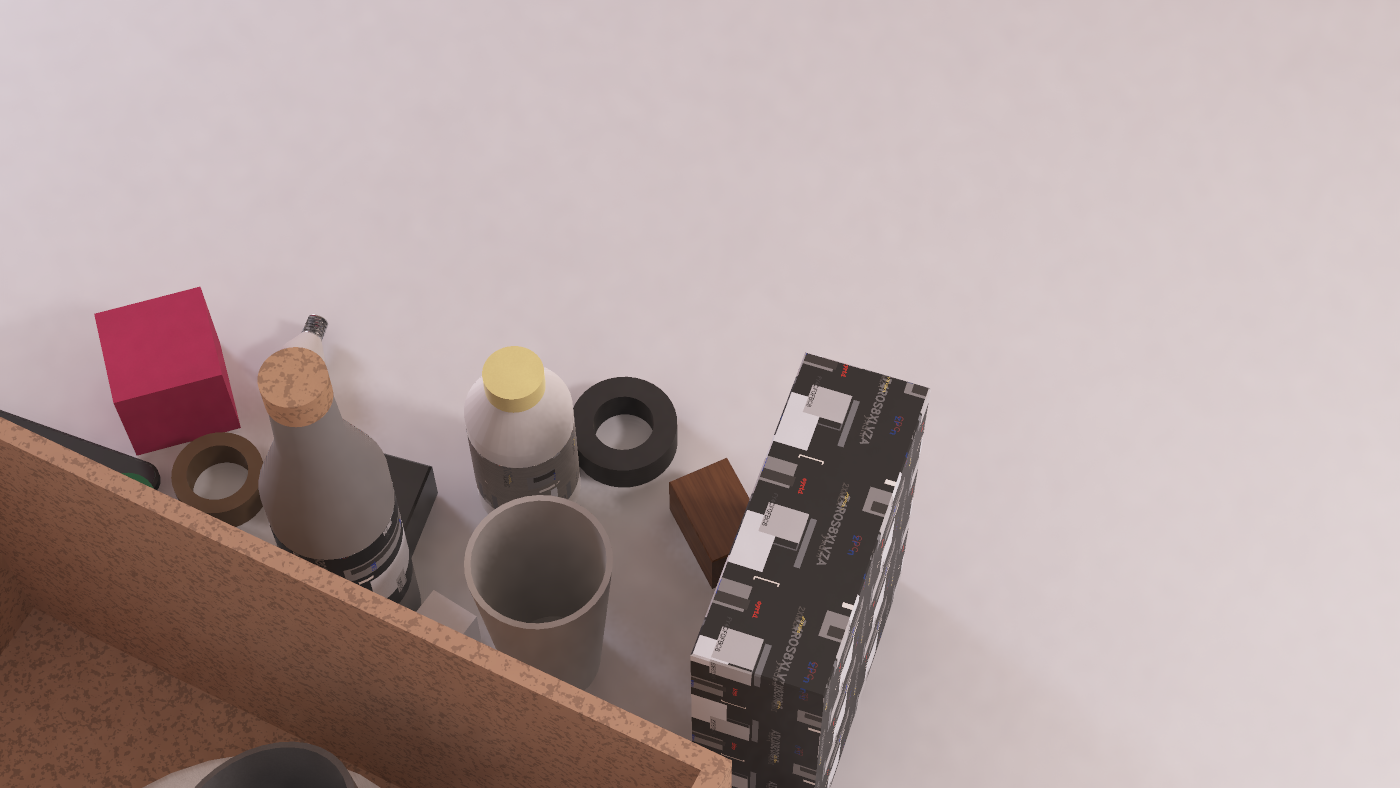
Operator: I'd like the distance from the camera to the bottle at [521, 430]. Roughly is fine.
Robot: 115 centimeters
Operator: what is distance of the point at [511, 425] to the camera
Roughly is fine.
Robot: 115 centimeters
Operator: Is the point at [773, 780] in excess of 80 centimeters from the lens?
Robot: yes
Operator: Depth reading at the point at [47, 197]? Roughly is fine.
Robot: 133 centimeters
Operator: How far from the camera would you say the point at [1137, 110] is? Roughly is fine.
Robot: 136 centimeters
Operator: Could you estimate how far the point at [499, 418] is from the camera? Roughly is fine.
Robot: 115 centimeters
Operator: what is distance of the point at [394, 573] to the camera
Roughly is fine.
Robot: 114 centimeters
